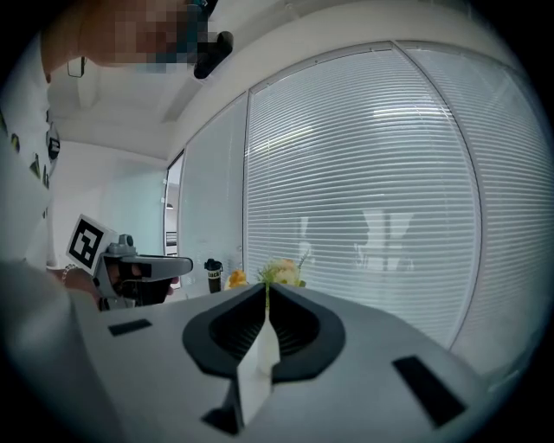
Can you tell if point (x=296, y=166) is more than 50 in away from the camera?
no
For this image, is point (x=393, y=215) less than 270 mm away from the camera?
no
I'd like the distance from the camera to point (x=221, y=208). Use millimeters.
842 mm
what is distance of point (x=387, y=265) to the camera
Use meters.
0.362 m
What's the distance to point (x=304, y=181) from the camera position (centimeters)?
55.3 cm
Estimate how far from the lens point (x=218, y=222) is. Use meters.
0.850 m
